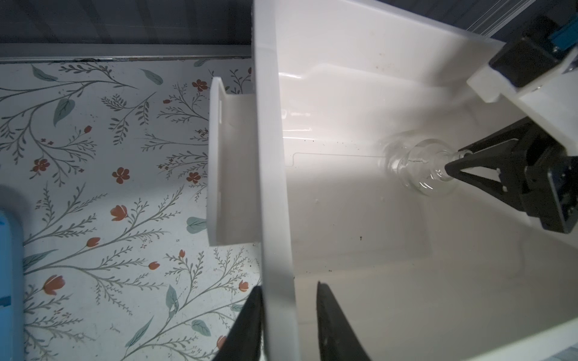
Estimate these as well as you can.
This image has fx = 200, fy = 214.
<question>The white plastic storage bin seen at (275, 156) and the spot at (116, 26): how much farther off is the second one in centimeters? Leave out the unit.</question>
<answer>17.0</answer>
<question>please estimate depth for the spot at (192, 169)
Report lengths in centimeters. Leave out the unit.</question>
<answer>25.3</answer>
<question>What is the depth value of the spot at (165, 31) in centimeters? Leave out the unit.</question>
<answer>29.3</answer>
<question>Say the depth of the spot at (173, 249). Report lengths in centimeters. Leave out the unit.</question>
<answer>22.4</answer>
